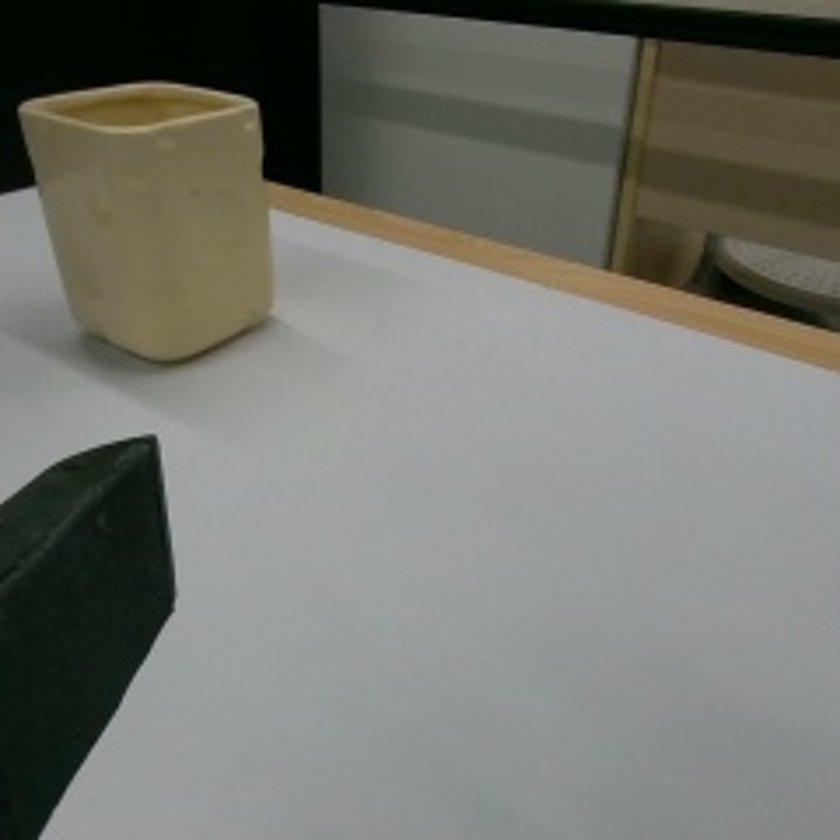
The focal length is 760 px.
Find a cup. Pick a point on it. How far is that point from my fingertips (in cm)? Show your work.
Where the fingertips would meet: at (503, 463), depth ≈ 11.2 cm
Cup: at (155, 211), depth ≈ 31.3 cm
Ahead = object depth - fingertip depth = 31.3 - 11.2 = 20.1 cm
Right of the fingertips ≈ -12.7 cm
Down from the fingertips ≈ -9.2 cm
Distance = sqrt(ahead^2 + right^2 + down^2) = sqrt(20.1^2 + (-12.7)^2 + (-9.2)^2) = 25.5 cm
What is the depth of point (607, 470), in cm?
30.1
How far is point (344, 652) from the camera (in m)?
0.223
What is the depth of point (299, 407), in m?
0.333
